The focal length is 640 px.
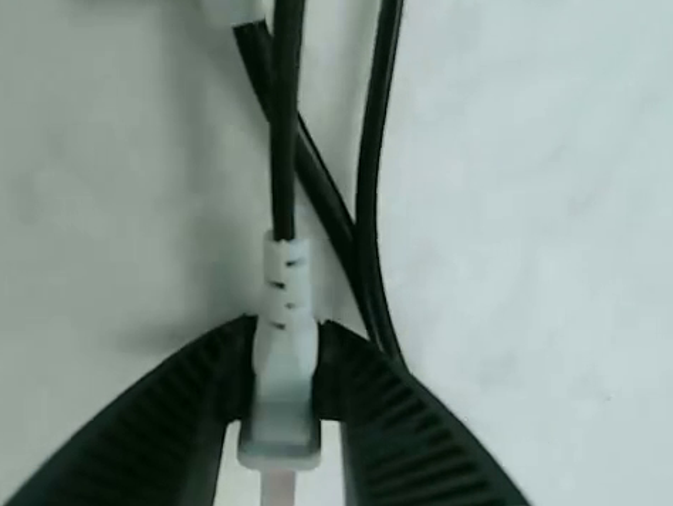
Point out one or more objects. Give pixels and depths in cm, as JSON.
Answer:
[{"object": "white plug", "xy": [277, 411], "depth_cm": 11.6}]

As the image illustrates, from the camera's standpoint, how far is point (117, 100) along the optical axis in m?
0.102

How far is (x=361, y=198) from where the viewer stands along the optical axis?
115mm

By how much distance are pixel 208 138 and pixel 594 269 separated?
83 millimetres

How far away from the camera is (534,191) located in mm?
127

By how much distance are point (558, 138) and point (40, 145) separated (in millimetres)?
93

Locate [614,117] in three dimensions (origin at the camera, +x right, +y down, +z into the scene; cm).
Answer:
(5.3, -2.6, 12.5)

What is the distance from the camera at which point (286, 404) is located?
0.116m

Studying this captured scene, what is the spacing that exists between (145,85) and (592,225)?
0.090 meters

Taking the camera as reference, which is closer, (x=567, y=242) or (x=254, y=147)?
(x=254, y=147)

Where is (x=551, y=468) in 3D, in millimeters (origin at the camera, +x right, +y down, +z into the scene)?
(49, 49, 149)

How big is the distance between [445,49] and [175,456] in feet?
0.267

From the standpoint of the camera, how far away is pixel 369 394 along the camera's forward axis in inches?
4.23

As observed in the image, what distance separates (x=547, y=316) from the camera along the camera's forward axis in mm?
136

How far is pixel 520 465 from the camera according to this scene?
147 millimetres

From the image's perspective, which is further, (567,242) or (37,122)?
(567,242)

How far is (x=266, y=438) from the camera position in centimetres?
11.5
